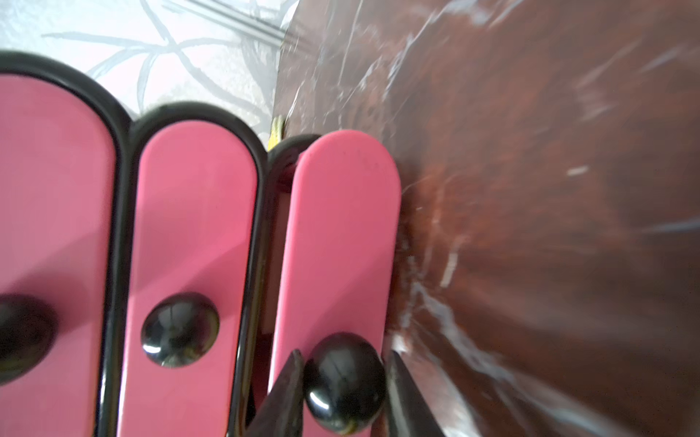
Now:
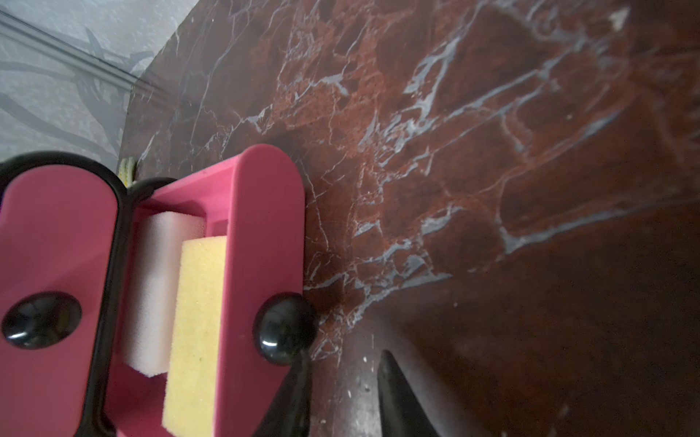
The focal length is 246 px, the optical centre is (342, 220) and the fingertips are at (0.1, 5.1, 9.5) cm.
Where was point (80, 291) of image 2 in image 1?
[218, 292]
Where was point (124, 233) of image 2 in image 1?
[264, 214]
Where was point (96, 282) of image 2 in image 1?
[236, 279]
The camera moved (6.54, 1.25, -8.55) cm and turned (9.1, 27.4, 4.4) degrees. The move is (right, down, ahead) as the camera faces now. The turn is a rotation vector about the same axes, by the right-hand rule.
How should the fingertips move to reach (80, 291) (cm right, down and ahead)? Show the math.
In image 1: (218, 292)
Lens distortion: small
Corrected for the turn = (218, 292) rotated by (-9.1, -27.4, -4.4) degrees = (-11, 414)
Shift in y = 414 − 291 = 123 px
Pixels from centre = 414 − 220 = 194 px
Depth = (focal length × move down − pixels from centre × move ahead) ÷ shift = (246 × 1.25 − 194 × (-8.55)) ÷ 123 = (307.5 − (-1658.7)) ÷ 123 = 1966.2 ÷ 123 = 16.0 cm
Right of the camera ≈ -17.1 cm
Down from the camera ≈ 4.3 cm
Offset = (right, down, depth) − fingertips = (-17.1, 4.3, 16.0) − (0.1, 5.1, 9.5) = (-17.2, -0.8, 6.5) cm
Between the fingers? no
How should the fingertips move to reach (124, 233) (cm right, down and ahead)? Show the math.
In image 1: (264, 214)
Lens distortion: small
Corrected for the turn = (264, 214) rotated by (-9.1, -27.4, -4.4) degrees = (95, 273)
Shift in y = 273 − 233 = 40 px
Pixels from centre = 273 − 220 = 53 px
Depth = (focal length × move down − pixels from centre × move ahead) ÷ shift = (246 × 1.25 − 53 × (-8.55)) ÷ 40 = (307.5 − (-453.15)) ÷ 40 = 760.65 ÷ 40 = 19.0 cm
Right of the camera = (x − centre x) × depth ÷ focal length = (124 − 342) × 19.0 ÷ 246 = -16.8 cm
Down from the camera = (y − centre y) × depth ÷ focal length = (233 − 220) × 19.0 ÷ 246 = 1.0 cm
Offset = (right, down, depth) − fingertips = (-16.8, 1.0, 19.0) − (0.1, 5.1, 9.5) = (-16.9, -4.1, 9.5) cm
Between the fingers? no
